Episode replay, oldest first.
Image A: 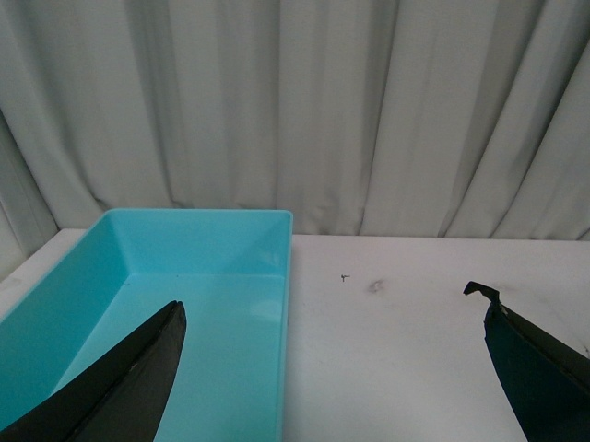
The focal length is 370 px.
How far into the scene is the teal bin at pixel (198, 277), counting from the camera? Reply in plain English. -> It's roughly 51.1 cm from the lens.
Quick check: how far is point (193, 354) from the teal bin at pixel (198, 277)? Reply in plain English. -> The distance is about 13.4 cm.
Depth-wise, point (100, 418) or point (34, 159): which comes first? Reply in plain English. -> It's point (100, 418).
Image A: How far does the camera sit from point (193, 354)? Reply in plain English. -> Estimated at 39.8 cm.
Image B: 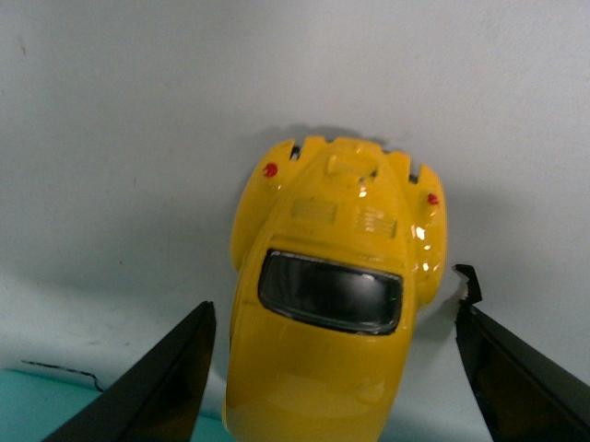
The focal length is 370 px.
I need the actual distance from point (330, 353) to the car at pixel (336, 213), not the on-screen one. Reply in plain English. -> Around 2.8 cm.
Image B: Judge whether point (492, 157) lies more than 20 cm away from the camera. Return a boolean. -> false
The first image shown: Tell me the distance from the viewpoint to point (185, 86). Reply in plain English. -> Estimated at 46.5 cm.
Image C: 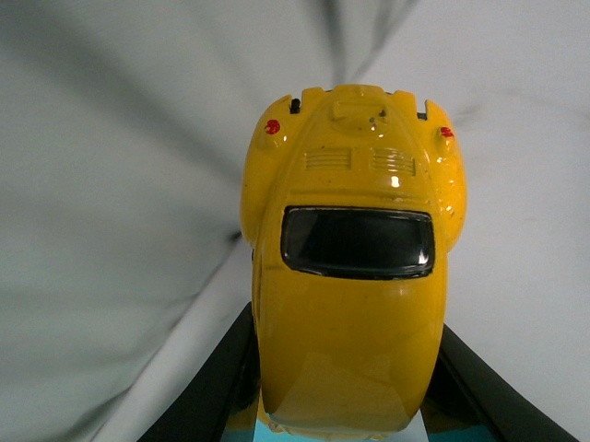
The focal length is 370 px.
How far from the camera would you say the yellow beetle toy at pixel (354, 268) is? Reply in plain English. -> The camera is 6.5 cm from the yellow beetle toy at pixel (354, 268).
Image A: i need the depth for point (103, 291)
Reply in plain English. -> Estimated at 45.7 cm.
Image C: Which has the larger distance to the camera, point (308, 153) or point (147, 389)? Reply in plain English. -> Point (147, 389) is further.
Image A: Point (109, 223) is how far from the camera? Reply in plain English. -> It's 47.3 cm away.
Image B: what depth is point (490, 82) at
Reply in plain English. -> It's roughly 7.8 cm from the lens.
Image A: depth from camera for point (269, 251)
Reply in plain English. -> Looks like 49.5 cm.
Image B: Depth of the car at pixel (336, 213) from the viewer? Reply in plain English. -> Approximately 7.2 cm.
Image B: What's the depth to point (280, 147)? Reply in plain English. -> About 8.3 cm.
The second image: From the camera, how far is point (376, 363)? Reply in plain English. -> Roughly 7.4 cm.
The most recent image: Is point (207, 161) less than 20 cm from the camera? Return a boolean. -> false
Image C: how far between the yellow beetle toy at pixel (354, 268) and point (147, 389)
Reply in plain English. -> Roughly 40.9 cm in a straight line.
